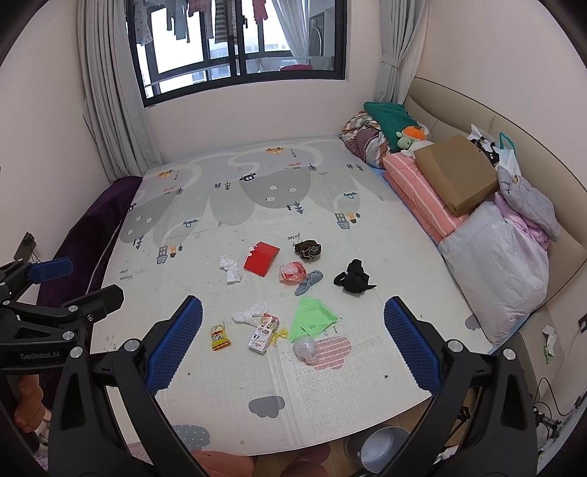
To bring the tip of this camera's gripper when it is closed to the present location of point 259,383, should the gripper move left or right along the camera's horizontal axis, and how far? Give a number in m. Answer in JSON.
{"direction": "left", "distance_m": 0.101}

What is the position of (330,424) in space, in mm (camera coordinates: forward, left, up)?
(467, -106, -533)

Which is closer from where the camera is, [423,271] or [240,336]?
[240,336]

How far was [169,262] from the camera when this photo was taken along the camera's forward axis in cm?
86.0

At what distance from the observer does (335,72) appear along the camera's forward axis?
1397 millimetres

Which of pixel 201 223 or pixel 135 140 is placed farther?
pixel 135 140

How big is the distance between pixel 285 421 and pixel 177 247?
806 mm

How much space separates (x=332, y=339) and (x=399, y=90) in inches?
70.99

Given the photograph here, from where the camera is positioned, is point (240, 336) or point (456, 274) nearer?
point (240, 336)

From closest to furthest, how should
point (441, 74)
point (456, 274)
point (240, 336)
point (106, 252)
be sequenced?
point (240, 336) < point (456, 274) < point (106, 252) < point (441, 74)

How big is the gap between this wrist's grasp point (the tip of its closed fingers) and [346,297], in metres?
0.678

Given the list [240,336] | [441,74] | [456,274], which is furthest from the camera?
[441,74]

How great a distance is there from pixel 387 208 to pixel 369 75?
1.125 m

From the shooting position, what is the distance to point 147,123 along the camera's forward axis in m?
1.236

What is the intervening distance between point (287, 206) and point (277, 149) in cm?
65.7

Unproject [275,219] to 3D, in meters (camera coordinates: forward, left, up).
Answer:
(1.013, 0.077, 0.072)

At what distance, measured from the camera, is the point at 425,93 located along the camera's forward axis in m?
1.236

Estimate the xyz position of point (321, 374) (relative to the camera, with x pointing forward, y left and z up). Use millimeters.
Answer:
(580, -85, -414)

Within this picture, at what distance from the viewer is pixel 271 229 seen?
3.192 ft

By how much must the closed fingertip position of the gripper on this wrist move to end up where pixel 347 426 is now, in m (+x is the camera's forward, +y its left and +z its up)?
(0.327, -0.154, -0.506)

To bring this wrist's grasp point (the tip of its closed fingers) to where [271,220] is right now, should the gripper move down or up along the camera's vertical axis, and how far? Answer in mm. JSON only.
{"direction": "up", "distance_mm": 107}

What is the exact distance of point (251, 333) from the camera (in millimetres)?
673

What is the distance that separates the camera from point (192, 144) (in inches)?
59.07

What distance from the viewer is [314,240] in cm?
87.4

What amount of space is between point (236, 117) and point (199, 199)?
73.9 centimetres

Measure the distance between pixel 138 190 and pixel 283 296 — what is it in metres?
1.284

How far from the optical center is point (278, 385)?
55.8 centimetres
